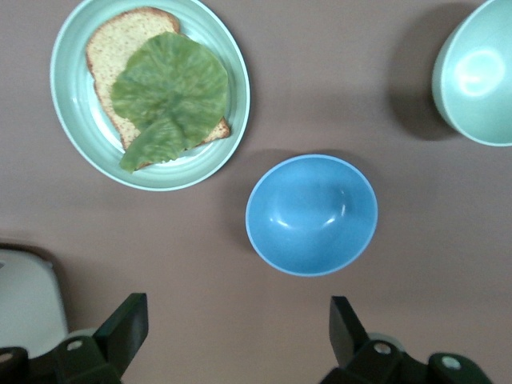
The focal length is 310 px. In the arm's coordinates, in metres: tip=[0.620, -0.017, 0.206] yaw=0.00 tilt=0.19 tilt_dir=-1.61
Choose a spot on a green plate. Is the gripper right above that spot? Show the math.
Green plate: at (68, 96)
Where the gripper would land: (249, 211)
Gap right in the image ≈ -0.186 m
Gap up in the image ≈ 0.118 m
Image right, in the arm's axes = (cos(yaw), sin(yaw)) = (cos(0.00), sin(0.00)) = (1.000, 0.000)
Image up, in the arm's axes = (-sin(yaw), cos(yaw)) = (0.000, 1.000)
Move = gap right · image right + gap up · image up = -0.186 · (1.000, 0.000) + 0.118 · (0.000, 1.000) = (-0.186, 0.118) m
Goal = tip + move = (0.620, -0.017) + (-0.186, 0.118) = (0.434, 0.101) m
Distance to move = √((-0.186)² + 0.118²) = 0.220 m
Lined up (within 0.02 m)? 0.220 ≥ 0.02, so no
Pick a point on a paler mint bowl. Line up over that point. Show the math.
Paler mint bowl: at (480, 72)
Where the gripper would land: (249, 211)
Gap right in the image ≈ 0.238 m
Gap up in the image ≈ 0.135 m
Image right, in the arm's axes = (cos(yaw), sin(yaw)) = (cos(0.00), sin(0.00)) = (1.000, 0.000)
Image up, in the arm's axes = (-sin(yaw), cos(yaw)) = (0.000, 1.000)
Move = gap right · image right + gap up · image up = 0.238 · (1.000, 0.000) + 0.135 · (0.000, 1.000) = (0.238, 0.135) m
Goal = tip + move = (0.620, -0.017) + (0.238, 0.135) = (0.858, 0.118) m
Distance to move = √(0.238² + 0.135²) = 0.274 m
Already lined up (within 0.02 m)? 0.274 ≥ 0.02, so no
